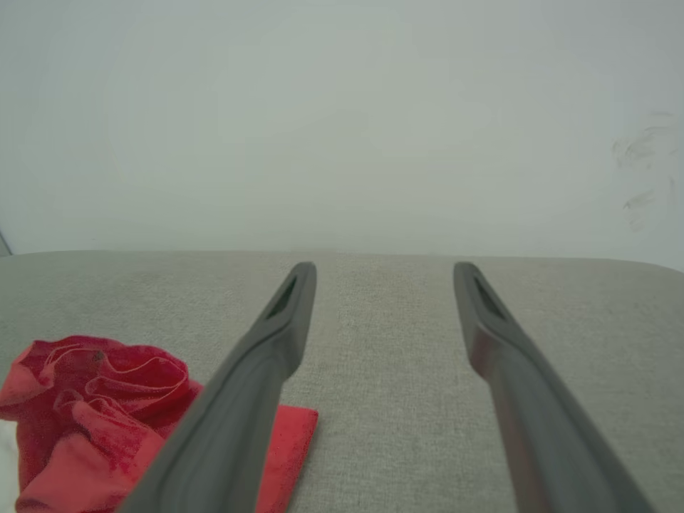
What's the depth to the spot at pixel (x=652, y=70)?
45 cm
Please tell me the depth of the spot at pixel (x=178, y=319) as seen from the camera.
37 cm
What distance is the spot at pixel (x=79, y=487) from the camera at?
18 cm
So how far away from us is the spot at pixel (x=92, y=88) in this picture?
68 cm
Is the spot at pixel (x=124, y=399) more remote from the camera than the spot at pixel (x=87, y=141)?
no
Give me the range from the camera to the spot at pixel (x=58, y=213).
85 cm
